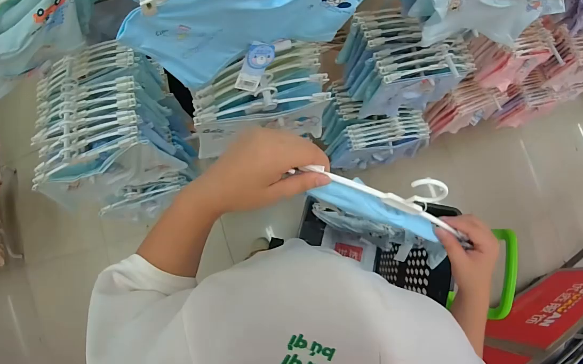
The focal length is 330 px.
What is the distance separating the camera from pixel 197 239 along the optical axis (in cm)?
33.3

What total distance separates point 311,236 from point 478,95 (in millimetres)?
921

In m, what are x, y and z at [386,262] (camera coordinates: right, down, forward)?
(0.382, 0.338, 1.285)

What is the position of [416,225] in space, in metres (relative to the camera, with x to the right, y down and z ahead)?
(0.146, 0.052, 0.362)

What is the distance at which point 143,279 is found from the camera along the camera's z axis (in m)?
0.32

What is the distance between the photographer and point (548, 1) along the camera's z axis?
15.60 inches

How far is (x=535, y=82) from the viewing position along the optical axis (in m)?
1.08

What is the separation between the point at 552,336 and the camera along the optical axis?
2.614ft

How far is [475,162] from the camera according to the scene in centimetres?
162.3

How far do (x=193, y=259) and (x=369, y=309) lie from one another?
204 mm

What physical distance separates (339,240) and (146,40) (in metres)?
1.26

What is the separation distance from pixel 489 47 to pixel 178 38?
0.88 metres

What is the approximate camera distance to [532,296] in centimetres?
128.3

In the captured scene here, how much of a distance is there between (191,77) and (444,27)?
15.96 inches

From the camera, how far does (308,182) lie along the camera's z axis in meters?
0.30

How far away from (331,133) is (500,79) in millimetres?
594

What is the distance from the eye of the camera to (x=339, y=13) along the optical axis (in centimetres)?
38.9

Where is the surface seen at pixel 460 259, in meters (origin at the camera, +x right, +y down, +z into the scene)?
(0.201, 0.097, 0.352)
